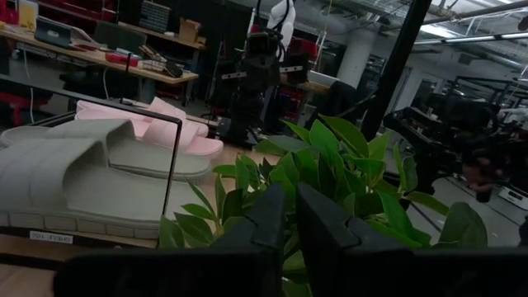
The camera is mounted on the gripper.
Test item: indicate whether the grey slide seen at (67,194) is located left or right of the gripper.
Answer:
Left for the grey slide seen at (67,194).
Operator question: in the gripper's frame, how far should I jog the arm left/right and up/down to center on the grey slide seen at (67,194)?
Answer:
Shift 20.2 cm left and 7.1 cm down.
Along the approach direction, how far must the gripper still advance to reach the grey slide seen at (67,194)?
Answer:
Roughly 12.8 cm ahead of the tips.
